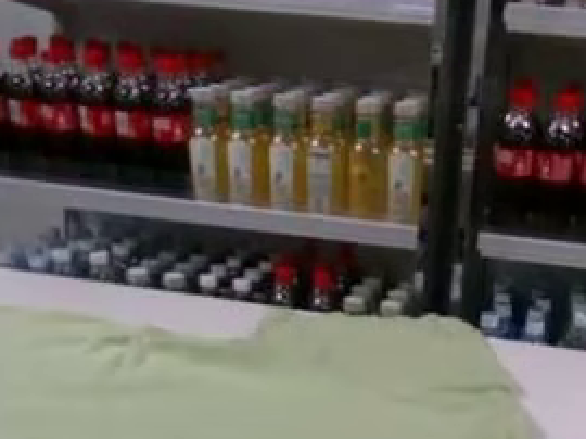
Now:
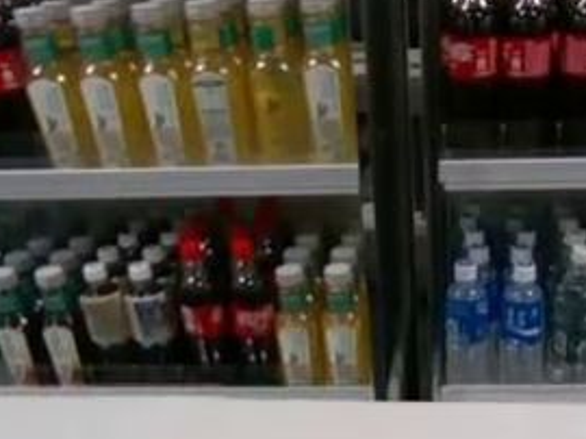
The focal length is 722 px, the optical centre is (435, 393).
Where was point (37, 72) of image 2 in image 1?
[199, 132]
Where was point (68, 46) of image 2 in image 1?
[222, 117]
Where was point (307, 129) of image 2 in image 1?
[385, 196]
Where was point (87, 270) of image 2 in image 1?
[202, 278]
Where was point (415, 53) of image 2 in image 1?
[469, 154]
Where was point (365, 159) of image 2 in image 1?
[423, 223]
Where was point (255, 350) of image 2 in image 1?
hidden
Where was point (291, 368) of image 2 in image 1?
hidden
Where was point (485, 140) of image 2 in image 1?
[516, 222]
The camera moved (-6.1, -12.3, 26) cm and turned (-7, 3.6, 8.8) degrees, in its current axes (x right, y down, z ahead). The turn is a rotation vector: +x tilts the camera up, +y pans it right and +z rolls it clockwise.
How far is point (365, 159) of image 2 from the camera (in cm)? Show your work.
Same point in image 1: (423, 223)
Lens distortion: small
With the camera's turn undone = (423, 223) rotated by (7, -3.6, -8.8) degrees = (342, 134)
Disparity in y = 134 - 159 = -25 px
Pixels from centre = 134 - 393 = -259 px
Depth = (focal length · move down - pixels from centre · move ahead) / disparity = (722 · (-12.3) - (-259) · 26) / (-25) = (-8880.6 - (-6734)) / (-25) = -2146.6 / (-25) = 85.9 cm
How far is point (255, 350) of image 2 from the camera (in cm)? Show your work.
Same point in image 1: hidden, so can't triangulate
Estimated depth ≈ 108.8 cm
